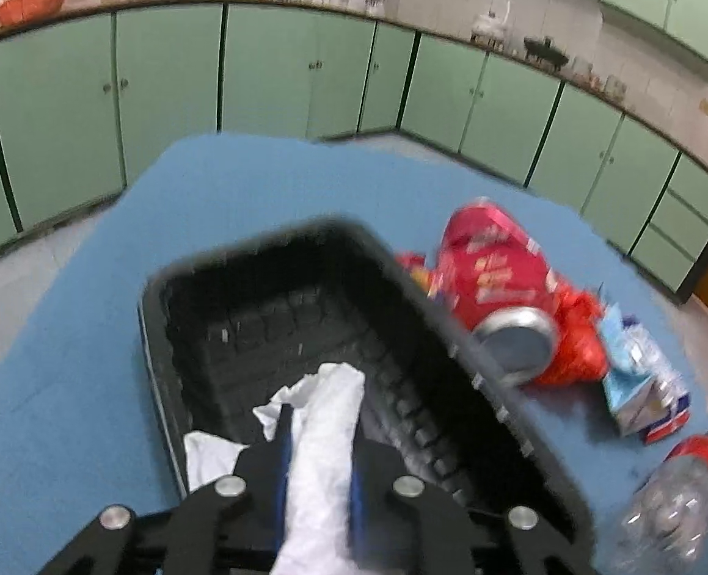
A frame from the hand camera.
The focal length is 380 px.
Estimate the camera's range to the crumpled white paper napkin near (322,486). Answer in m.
0.08 m.
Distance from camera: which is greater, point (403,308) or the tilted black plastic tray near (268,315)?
The tilted black plastic tray near (268,315).
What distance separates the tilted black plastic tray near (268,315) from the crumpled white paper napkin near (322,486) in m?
0.14 m.
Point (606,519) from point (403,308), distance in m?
0.17 m.
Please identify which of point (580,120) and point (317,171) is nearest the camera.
Point (317,171).
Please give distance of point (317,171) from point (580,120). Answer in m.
1.91 m.
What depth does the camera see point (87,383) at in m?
0.16 m.
